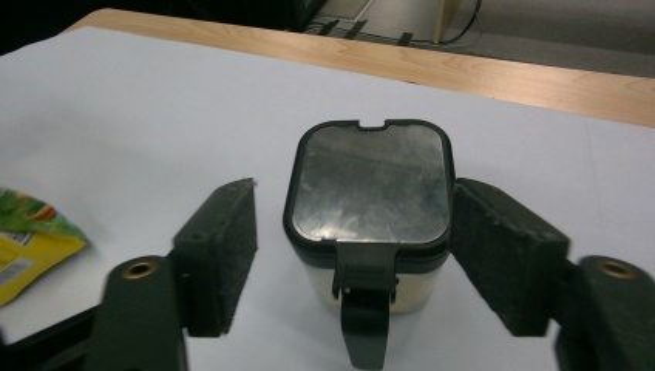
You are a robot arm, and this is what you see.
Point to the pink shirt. I can't answer that: there isn't a pink shirt in the photo.
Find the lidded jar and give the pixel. 368,211
